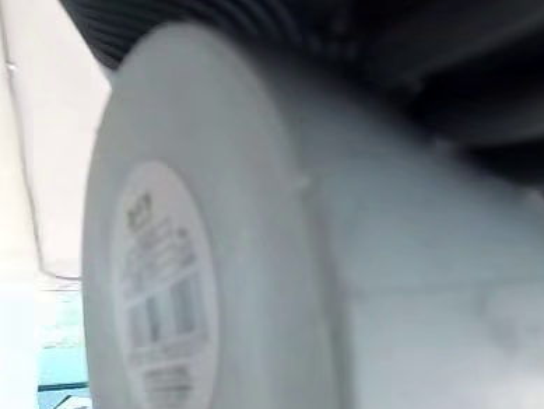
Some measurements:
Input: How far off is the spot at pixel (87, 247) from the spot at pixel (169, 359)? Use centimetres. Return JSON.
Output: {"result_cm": 4.1}
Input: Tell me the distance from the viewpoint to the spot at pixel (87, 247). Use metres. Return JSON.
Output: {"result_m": 0.102}
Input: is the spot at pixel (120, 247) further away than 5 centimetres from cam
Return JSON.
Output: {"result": true}
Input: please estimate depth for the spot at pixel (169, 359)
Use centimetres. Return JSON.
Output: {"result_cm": 7.3}
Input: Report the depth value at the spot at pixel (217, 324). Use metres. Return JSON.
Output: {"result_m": 0.063}
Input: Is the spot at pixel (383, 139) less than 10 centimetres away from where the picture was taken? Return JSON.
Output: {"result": true}
